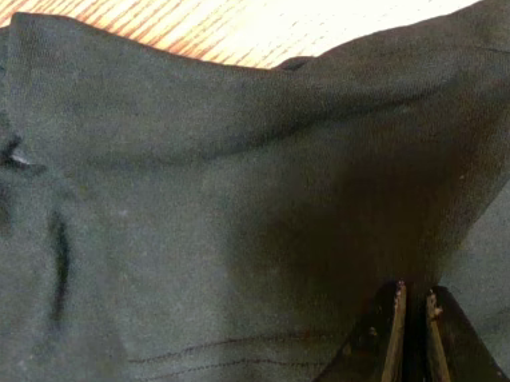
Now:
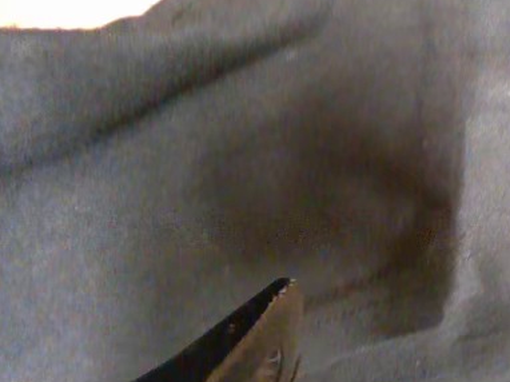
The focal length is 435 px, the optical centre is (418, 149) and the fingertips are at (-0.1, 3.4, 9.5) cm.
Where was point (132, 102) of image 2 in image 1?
[287, 124]
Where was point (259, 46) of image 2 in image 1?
[382, 99]
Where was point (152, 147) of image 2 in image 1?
[293, 159]
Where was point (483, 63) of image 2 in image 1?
out of view
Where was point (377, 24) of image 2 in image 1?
[473, 95]
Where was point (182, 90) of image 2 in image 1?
[320, 121]
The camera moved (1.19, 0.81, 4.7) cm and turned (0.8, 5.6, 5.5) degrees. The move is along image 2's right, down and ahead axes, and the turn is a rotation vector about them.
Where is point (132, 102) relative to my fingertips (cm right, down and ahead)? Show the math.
Match in image 1: (287, 124)
Lens distortion: small
Corrected for the turn = (287, 124) rotated by (-0.8, -5.6, -5.5) degrees = (238, 145)
Disparity in x = 238 − 132 = 106 px
Pixels from centre = 238 − 418 = -180 px
Depth = (focal length × move right − pixels from centre × move ahead) / disparity = (435 × 1.19 − (-180) × 4.7) / 106 = (517.65 − (-846)) / 106 = 1363.65 / 106 = 12.9 cm
Right of the camera = (x − centre x) × depth / focal length = (132 − 418) × 12.9 / 435 = -8.5 cm
Down from the camera = (y − centre y) × depth / focal length = (102 − 149) × 12.9 / 435 = -1.4 cm
Offset = (right, down, depth) − fingertips = (-8.5, -1.4, 12.9) − (-0.1, 3.4, 9.5) = (-8.4, -4.8, 3.4) cm
If I closed now, would that point be between the fingertips? no
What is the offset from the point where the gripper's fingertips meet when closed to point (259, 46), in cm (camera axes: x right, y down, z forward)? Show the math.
Match in image 1: (382, 99)
Lens distortion: small
Corrected for the turn = (382, 99) rotated by (-0.8, -5.6, -5.5) degrees = (334, 110)
Disparity in x = 334 − 259 = 75 px
Pixels from centre = 334 − 418 = -84 px
Depth = (focal length × move right − pixels from centre × move ahead) / disparity = (435 × 1.19 − (-84) × 4.7) / 75 = (517.65 − (-394.8)) / 75 = 912.45 / 75 = 12.2 cm
Right of the camera = (x − centre x) × depth / focal length = (259 − 418) × 12.2 / 435 = -4.5 cm
Down from the camera = (y − centre y) × depth / focal length = (46 − 149) × 12.2 / 435 = -2.9 cm
Offset = (right, down, depth) − fingertips = (-4.5, -2.9, 12.2) − (-0.1, 3.4, 9.5) = (-4.4, -6.3, 2.7) cm
If I closed now, would that point be between the fingertips? no
